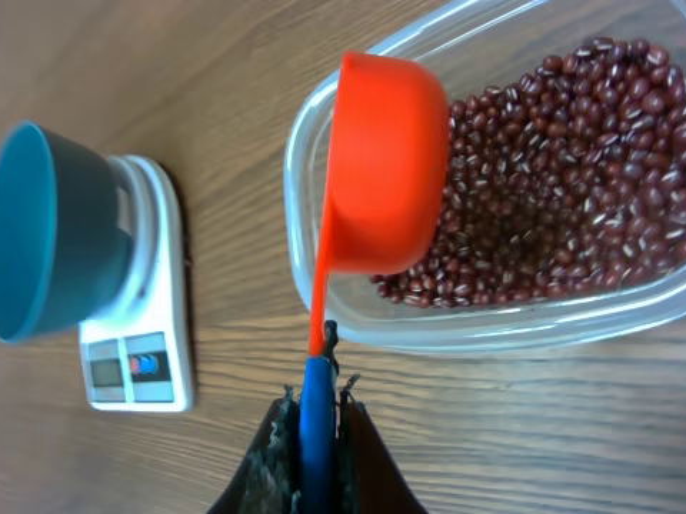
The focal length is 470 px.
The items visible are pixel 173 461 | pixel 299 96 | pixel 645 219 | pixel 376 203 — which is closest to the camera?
pixel 376 203

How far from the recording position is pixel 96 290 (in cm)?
33.5

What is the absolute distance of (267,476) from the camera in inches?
2.46

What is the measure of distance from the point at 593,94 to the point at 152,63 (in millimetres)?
404

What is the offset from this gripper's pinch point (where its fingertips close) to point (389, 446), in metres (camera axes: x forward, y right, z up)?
(0.155, 0.027, -0.067)

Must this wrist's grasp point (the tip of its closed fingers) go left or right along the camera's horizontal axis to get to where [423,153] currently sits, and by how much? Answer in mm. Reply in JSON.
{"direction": "right", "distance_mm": 22}

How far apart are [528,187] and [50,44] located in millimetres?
645

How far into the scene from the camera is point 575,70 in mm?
176

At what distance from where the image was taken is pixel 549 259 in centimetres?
17.8

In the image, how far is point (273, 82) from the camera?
1.082ft

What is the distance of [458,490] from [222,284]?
0.21m

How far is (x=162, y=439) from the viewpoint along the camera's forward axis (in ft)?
1.25

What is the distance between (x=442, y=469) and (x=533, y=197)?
139 mm

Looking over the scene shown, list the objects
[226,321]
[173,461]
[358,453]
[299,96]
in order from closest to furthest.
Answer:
[358,453]
[299,96]
[226,321]
[173,461]

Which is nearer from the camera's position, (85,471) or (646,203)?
(646,203)

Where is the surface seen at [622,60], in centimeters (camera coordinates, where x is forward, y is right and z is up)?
(16.4, 9.8, 6.9)

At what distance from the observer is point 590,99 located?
173 millimetres

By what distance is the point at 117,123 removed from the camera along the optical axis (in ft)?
1.56

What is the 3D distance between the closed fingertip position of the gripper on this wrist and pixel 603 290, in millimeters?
116

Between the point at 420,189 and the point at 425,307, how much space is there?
10.2cm

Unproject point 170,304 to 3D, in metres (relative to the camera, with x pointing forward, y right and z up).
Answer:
(0.352, -0.132, -0.037)

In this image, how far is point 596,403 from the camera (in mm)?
192

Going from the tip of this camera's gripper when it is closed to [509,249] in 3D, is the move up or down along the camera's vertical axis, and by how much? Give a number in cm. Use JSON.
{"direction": "up", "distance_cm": 3.8}

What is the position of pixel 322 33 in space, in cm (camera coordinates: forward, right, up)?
(30.3, -1.4, 14.7)

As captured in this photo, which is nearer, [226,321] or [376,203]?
[376,203]

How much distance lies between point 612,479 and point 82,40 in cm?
66.1

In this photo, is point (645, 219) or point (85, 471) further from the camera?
point (85, 471)
